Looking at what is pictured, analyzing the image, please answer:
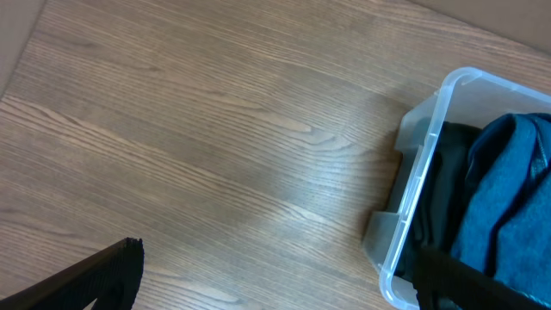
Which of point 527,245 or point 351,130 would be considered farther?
point 351,130

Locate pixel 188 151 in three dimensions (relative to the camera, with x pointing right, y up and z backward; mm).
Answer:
(-138, 7, -435)

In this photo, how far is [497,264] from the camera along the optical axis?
0.297 metres

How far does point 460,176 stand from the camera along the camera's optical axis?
324 mm

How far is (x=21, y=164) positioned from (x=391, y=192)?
0.577 m

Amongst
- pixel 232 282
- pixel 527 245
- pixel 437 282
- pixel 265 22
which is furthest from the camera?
pixel 265 22

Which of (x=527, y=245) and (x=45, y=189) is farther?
(x=45, y=189)

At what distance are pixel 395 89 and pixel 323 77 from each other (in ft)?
0.386

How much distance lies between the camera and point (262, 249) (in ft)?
1.401

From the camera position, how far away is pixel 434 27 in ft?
1.489

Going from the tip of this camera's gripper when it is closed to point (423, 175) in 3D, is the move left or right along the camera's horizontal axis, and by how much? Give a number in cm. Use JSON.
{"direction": "right", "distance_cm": 15.9}

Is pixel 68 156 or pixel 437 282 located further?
pixel 68 156

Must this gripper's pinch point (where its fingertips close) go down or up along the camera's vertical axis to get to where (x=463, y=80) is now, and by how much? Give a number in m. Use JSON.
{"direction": "up", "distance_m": 0.120}

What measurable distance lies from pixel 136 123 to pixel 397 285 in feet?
1.399

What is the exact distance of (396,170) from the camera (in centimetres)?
43.8

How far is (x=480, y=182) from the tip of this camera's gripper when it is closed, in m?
0.298

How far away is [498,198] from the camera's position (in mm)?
291

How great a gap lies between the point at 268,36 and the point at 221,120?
15.4 cm

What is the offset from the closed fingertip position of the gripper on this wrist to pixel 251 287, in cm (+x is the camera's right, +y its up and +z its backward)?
(-3.8, -16.5, -32.8)

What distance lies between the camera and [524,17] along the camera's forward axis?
1.468 feet

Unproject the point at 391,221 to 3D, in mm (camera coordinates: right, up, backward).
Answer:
(135, -78, -330)

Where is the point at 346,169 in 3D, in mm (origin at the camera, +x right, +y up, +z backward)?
(108, -20, -437)

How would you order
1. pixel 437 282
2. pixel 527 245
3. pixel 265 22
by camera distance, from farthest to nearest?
pixel 265 22 > pixel 527 245 > pixel 437 282

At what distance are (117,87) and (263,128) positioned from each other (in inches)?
9.51

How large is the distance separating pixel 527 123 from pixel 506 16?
0.911ft

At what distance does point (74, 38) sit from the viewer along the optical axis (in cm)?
44.5

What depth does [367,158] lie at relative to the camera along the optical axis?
438 mm
